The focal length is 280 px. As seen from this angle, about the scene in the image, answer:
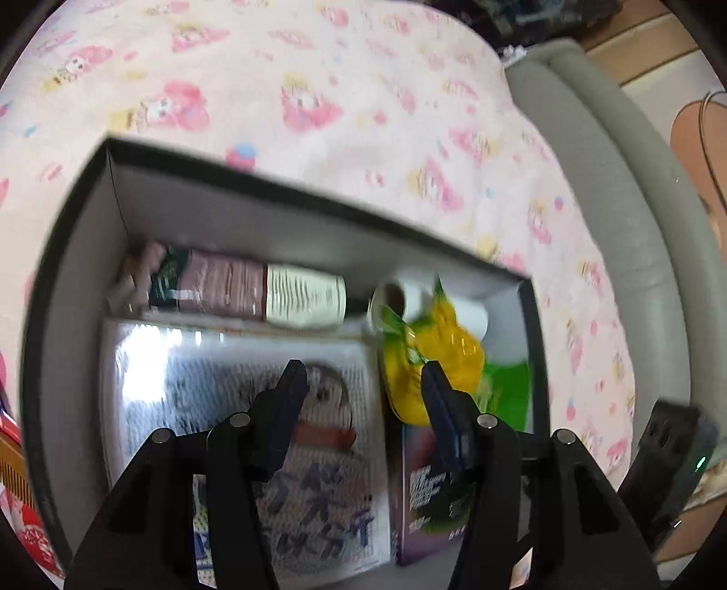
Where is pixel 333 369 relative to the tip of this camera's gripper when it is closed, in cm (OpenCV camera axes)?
(-1.6, 0.9, 2.9)

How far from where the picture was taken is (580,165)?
555mm

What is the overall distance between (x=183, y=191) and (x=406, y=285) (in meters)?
0.145

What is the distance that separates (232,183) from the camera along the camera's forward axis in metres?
0.097

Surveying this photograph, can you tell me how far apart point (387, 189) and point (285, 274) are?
17.0 centimetres

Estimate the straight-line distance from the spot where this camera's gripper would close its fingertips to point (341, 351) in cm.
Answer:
3.9

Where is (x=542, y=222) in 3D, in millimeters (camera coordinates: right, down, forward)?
(322, -130, 408)

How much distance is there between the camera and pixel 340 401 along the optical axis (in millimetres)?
155

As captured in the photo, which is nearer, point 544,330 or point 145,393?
point 145,393

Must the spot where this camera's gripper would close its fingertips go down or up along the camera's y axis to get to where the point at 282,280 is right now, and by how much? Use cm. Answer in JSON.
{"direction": "up", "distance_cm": 4.4}

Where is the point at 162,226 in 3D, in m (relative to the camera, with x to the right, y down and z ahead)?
(-0.103, -0.036, 0.115)

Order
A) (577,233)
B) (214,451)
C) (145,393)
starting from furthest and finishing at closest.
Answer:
(577,233)
(145,393)
(214,451)

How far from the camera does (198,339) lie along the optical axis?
0.410 feet

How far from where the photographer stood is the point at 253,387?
13.2 centimetres

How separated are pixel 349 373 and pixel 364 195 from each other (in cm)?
17.3

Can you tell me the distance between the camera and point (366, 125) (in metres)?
0.290

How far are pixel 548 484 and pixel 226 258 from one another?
0.177 meters

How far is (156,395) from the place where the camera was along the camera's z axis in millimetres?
104

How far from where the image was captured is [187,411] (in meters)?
0.110

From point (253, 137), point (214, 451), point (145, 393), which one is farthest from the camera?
point (253, 137)

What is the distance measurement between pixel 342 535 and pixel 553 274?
0.454 meters

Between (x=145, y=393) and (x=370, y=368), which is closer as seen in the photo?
(x=145, y=393)

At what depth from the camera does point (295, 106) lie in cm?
23.9

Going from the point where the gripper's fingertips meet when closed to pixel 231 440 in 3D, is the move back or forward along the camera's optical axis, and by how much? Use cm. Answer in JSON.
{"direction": "back", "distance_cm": 6.5}

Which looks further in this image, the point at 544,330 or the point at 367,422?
the point at 544,330

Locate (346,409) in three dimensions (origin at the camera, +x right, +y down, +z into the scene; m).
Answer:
(-0.009, 0.068, 0.156)
